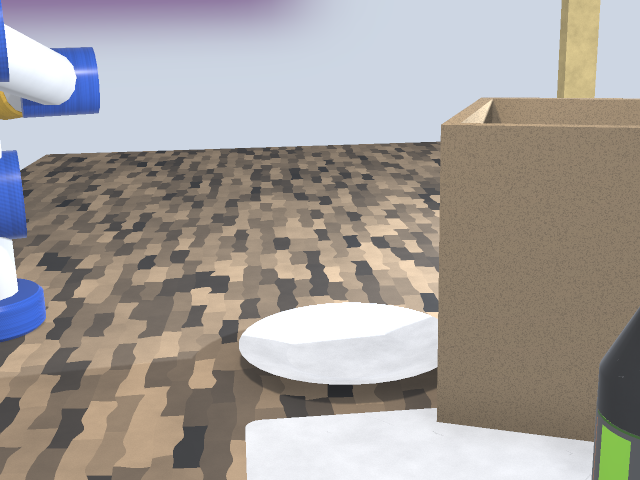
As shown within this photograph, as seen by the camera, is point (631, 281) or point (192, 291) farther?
point (192, 291)

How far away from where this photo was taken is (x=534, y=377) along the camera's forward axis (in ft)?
1.918

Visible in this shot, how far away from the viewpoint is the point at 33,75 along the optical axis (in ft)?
2.924

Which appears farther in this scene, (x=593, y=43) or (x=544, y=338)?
(x=593, y=43)

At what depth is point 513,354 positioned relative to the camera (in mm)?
585

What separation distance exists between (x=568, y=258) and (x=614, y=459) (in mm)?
205

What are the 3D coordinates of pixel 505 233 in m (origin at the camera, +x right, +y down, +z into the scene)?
(0.126, -0.004, 0.566)

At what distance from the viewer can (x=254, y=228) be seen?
47.64 inches

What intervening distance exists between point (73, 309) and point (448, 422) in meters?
0.450

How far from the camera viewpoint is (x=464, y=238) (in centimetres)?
57.5

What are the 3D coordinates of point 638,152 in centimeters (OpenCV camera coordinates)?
(20.1, -5.5, 52.6)

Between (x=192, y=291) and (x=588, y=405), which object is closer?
(x=588, y=405)

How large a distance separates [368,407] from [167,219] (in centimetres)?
70.9

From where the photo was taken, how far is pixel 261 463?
56.5 centimetres

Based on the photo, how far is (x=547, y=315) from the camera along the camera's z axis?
0.571 m

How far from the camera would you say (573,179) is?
0.543 metres

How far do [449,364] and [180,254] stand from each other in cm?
55.8

